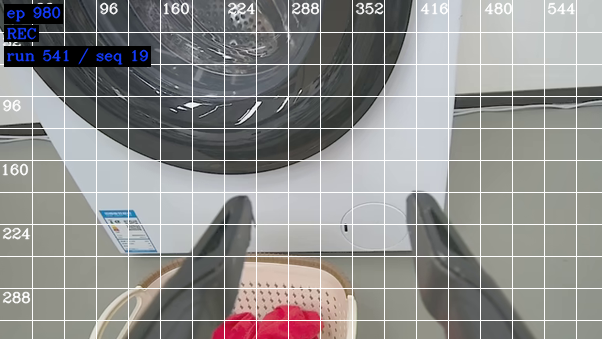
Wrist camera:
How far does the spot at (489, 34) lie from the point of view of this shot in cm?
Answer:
~104.4 cm.
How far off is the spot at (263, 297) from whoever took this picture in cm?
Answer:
~60.9 cm.
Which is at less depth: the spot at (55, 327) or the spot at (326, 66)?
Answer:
The spot at (326, 66).
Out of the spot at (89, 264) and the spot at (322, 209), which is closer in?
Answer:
The spot at (322, 209).
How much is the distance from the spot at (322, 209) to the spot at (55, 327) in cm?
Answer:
~53.4 cm.
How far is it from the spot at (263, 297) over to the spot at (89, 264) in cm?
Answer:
~45.8 cm.
